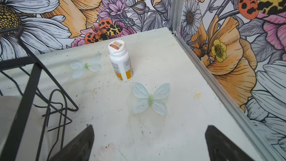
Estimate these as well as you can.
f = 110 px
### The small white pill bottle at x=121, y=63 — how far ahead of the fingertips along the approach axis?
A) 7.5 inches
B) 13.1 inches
A)

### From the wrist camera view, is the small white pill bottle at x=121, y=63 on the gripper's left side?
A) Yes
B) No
A)

